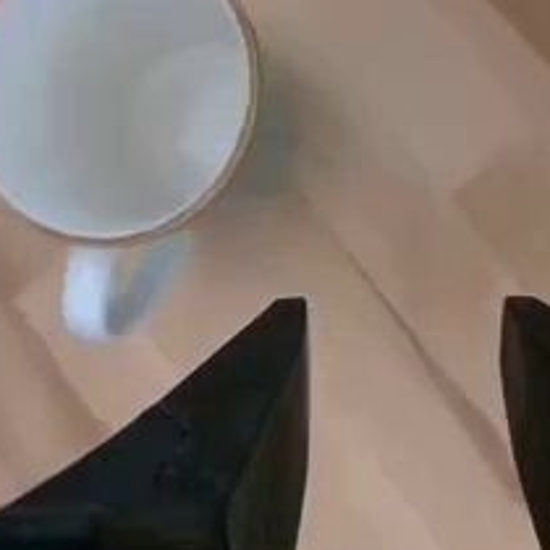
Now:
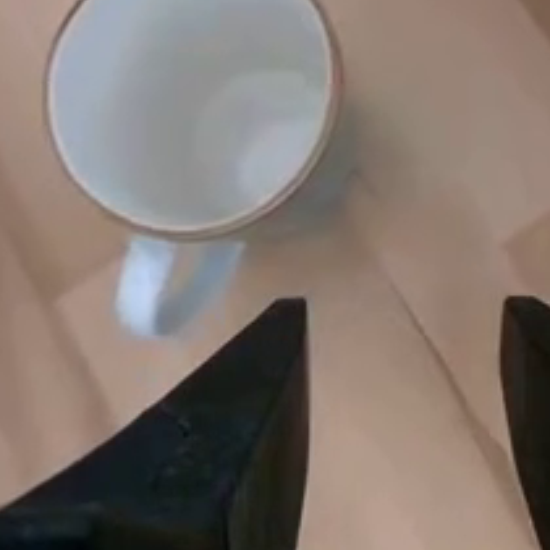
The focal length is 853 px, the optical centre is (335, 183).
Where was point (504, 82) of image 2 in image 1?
[437, 34]
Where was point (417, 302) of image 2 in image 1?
[372, 264]
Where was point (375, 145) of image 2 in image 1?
[314, 111]
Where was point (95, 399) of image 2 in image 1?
[67, 395]
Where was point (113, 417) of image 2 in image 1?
[91, 413]
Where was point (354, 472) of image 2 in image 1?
[327, 436]
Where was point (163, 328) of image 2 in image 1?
[116, 327]
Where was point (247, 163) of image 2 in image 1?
[188, 143]
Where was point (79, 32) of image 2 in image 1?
out of view
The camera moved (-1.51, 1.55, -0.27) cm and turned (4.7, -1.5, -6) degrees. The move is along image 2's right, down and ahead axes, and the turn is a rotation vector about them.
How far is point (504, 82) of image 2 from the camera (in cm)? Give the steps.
Match in image 1: (437, 34)
Lens distortion: small
Without the rotation = (437, 34) rotated by (-4.7, 1.5, 6) degrees = (470, 117)
Disparity in y = 117 - 82 = 35 px
Pixels from centre = 117 - 183 = -66 px
Depth = (focal length × move down - pixels from centre × move ahead) / disparity = (853 × 1.55 - (-66) × (-0.27)) / 35 = (1322.15 - 17.82) / 35 = 1304.33 / 35 = 37.3 cm
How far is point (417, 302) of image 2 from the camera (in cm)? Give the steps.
Match in image 1: (372, 264)
Lens distortion: small
Without the rotation = (372, 264) rotated by (-4.7, 1.5, 6) degrees = (382, 340)
Disparity in y = 340 - 302 = 38 px
Pixels from centre = 340 - 183 = 157 px
Depth = (focal length × move down - pixels from centre × move ahead) / disparity = (853 × 1.55 - 157 × (-0.27)) / 38 = (1322.15 - (-42.39)) / 38 = 1364.54 / 38 = 35.9 cm
